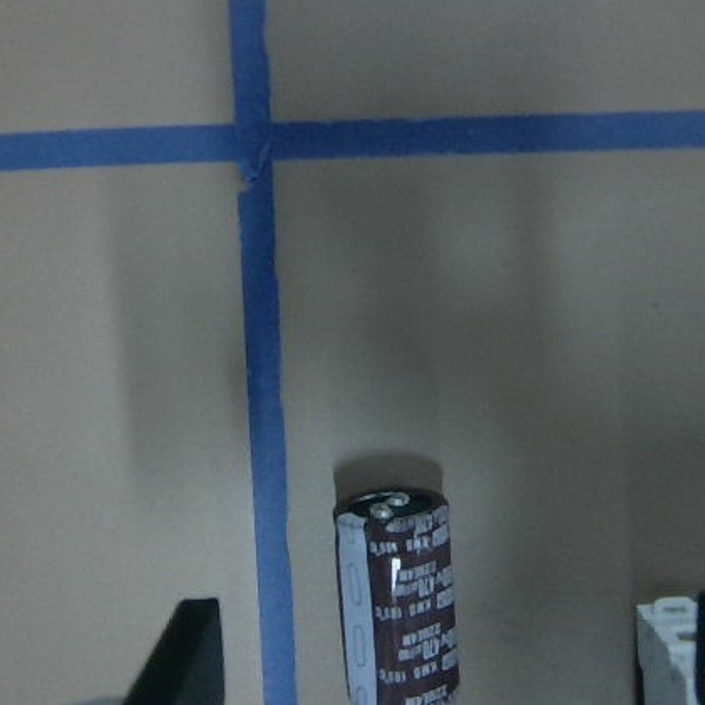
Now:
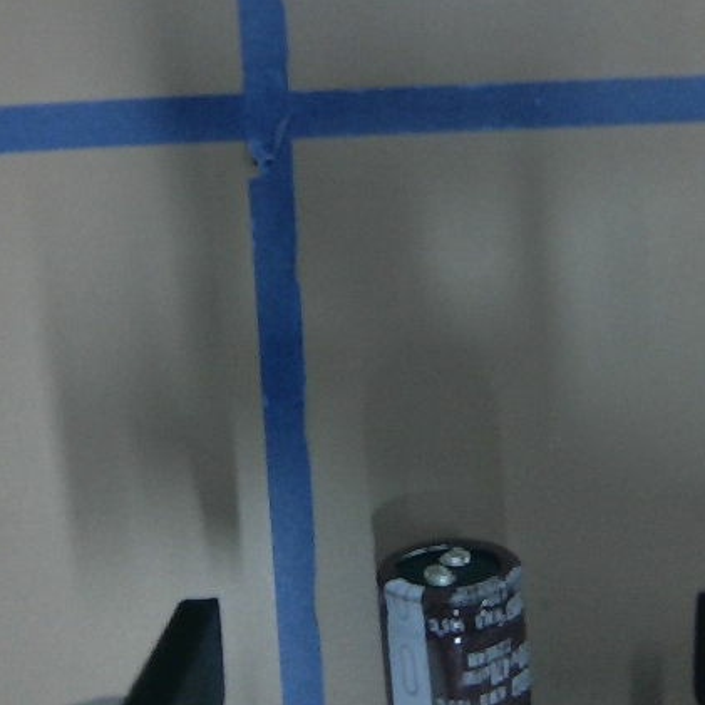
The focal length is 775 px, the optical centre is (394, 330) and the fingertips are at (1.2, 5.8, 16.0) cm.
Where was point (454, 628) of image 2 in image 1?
[389, 549]
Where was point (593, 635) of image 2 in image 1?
[511, 566]
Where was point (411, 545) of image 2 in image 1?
[364, 491]
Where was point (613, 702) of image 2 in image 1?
[521, 620]
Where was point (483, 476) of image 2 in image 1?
[423, 435]
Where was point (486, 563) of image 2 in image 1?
[420, 503]
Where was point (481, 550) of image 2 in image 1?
[419, 495]
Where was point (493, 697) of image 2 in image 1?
[420, 607]
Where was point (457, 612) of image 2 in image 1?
[392, 536]
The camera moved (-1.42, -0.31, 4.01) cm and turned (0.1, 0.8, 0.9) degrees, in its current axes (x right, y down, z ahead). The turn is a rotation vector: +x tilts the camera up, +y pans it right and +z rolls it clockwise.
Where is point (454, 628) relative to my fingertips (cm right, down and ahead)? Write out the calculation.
Match in image 1: (389, 549)
Lens distortion: small
Corrected for the turn = (389, 549) rotated by (-0.1, -0.8, -0.9) degrees = (382, 551)
Shift in y = 551 - 628 = -77 px
Pixels from centre = 551 - 330 = 221 px
Depth = (focal length · move down - pixels from centre · move ahead) / shift = (775 · (-0.31) - 221 · 4.01) / (-77) = (-240.25 - 886.21) / (-77) = -1126.46 / (-77) = 14.6 cm
Right of the camera = (x - centre x) · depth / focal length = (454 - 394) · 14.6 / 775 = 1.1 cm
Down from the camera = (y - centre y) · depth / focal length = (628 - 330) · 14.6 / 775 = 5.6 cm
Offset = (right, down, depth) - fingertips = (1.1, 5.6, 14.6) - (1.2, 5.8, 16.0) = (-0.1, -0.2, -1.4) cm
Would closing now pinch that exact spot? yes
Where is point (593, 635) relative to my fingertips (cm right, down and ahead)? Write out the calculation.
Match in image 1: (511, 566)
Lens distortion: small
Corrected for the turn = (511, 566) rotated by (-0.1, -0.8, -0.9) degrees = (504, 565)
Shift in x = 504 - 593 = -89 px
Pixels from centre = 504 - 394 = 110 px
Depth = (focal length · move right - pixels from centre · move ahead) / shift = (775 · (-1.42) - 110 · 4.01) / (-89) = (-1100.5 - 441.1) / (-89) = -1541.6 / (-89) = 17.3 cm
Right of the camera = (x - centre x) · depth / focal length = (593 - 394) · 17.3 / 775 = 4.4 cm
Down from the camera = (y - centre y) · depth / focal length = (635 - 330) · 17.3 / 775 = 6.8 cm
Offset = (right, down, depth) - fingertips = (4.4, 6.8, 17.3) - (1.2, 5.8, 16.0) = (3.2, 1.0, 1.3) cm
Would closing now pinch that exact spot? maybe
